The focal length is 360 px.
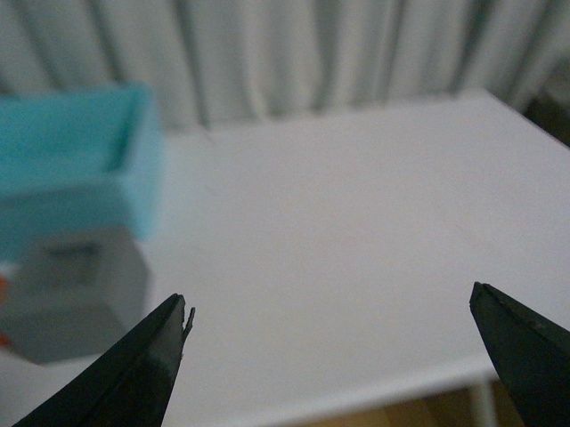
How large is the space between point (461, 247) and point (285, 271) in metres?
0.216

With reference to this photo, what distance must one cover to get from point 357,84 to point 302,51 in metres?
0.115

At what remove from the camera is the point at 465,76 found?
0.637m

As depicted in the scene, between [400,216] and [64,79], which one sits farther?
[64,79]

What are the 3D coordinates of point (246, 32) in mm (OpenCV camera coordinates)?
(-56, -264, 502)

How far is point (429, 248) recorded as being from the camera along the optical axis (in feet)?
1.403

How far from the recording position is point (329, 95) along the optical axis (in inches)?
24.34

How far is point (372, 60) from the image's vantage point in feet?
1.910

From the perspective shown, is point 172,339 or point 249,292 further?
point 249,292

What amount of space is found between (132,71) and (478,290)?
55.0 centimetres

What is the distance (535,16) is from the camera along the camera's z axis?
57.5cm

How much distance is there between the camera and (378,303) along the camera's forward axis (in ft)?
1.219

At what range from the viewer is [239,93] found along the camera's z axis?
0.571 m

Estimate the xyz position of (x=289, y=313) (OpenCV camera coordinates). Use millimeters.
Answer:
(3, 99, 367)

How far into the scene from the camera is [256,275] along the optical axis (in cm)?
40.5

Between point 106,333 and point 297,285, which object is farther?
point 297,285

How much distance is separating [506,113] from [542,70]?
0.086m

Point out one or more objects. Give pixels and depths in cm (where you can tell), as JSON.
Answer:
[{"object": "box", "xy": [81, 178]}, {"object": "square-recess cube", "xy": [76, 294], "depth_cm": 29.4}]
